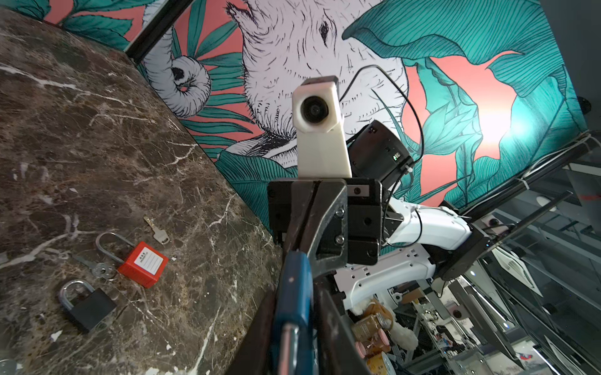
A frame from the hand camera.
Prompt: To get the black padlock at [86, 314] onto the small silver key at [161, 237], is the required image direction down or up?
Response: Up.

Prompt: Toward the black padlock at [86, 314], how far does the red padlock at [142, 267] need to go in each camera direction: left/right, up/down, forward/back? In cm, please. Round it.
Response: 1 cm to the left, 2 cm down, 6 cm back.

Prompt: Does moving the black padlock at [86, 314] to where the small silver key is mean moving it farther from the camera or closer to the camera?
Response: Farther.

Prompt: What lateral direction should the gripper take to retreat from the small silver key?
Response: Right.

